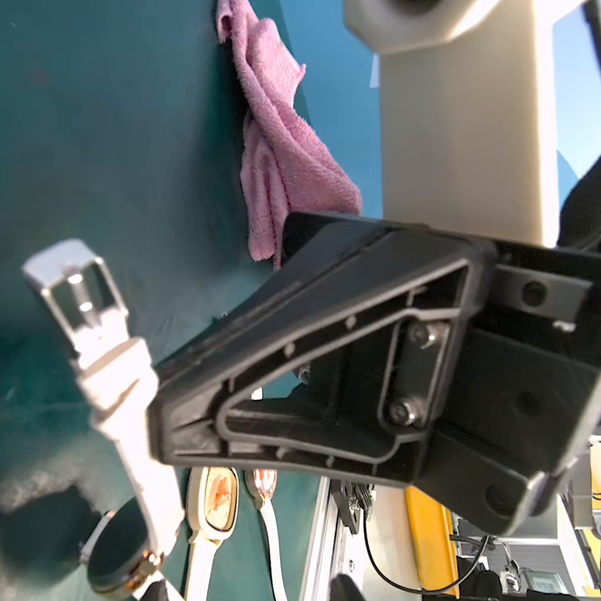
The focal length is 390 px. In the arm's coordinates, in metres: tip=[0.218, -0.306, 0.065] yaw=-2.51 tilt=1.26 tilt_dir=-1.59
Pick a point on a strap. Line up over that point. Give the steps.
Strap: at (268, 506)
Where the gripper would land: (88, 574)
Gap right in the image ≈ 0.121 m
Gap up in the image ≈ 0.024 m
Image right, in the arm's axes = (cos(yaw), sin(yaw)) = (cos(-2.51), sin(-2.51)) = (-0.807, -0.590)
Image up, in the arm's axes = (-sin(yaw), cos(yaw)) = (0.590, -0.807)
Move = gap right * image right + gap up * image up = 0.121 * (-0.807, -0.590) + 0.024 * (0.590, -0.807) = (-0.083, -0.091) m
Target = tip + move = (0.218, -0.306) + (-0.083, -0.091) = (0.135, -0.397) m
Distance to move = sqrt((-0.083)^2 + (-0.091)^2) = 0.123 m
Lined up before moving (within 0.02 m)? 0.123 >= 0.02, so no
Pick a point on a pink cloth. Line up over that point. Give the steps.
Pink cloth: at (291, 175)
Where the gripper would land: (88, 574)
Gap right in the image ≈ 0.083 m
Gap up in the image ≈ 0.205 m
Image right, in the arm's axes = (cos(yaw), sin(yaw)) = (cos(-2.51), sin(-2.51)) = (-0.807, -0.590)
Image up, in the arm's axes = (-sin(yaw), cos(yaw)) = (0.590, -0.807)
Move = gap right * image right + gap up * image up = 0.083 * (-0.807, -0.590) + 0.205 * (0.590, -0.807) = (0.054, -0.214) m
Target = tip + move = (0.218, -0.306) + (0.054, -0.214) = (0.272, -0.520) m
Distance to move = sqrt(0.054^2 + (-0.214)^2) = 0.221 m
Lined up before moving (within 0.02 m)? 0.221 >= 0.02, so no
